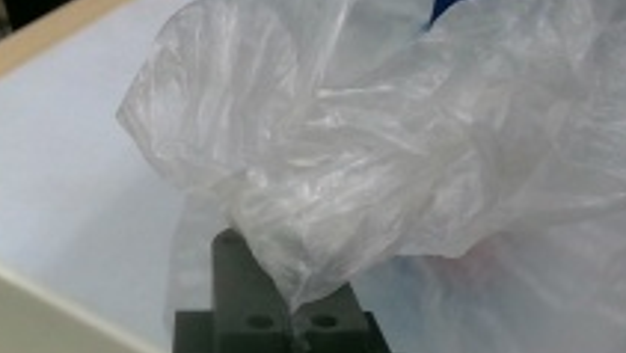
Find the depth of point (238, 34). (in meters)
0.128 m.
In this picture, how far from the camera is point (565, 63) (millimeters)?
110 mm.
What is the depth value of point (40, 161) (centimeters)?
39.6 cm.
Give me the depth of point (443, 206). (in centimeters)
10.3 cm.
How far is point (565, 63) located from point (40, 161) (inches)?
14.1 in.
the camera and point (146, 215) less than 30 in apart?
Yes.
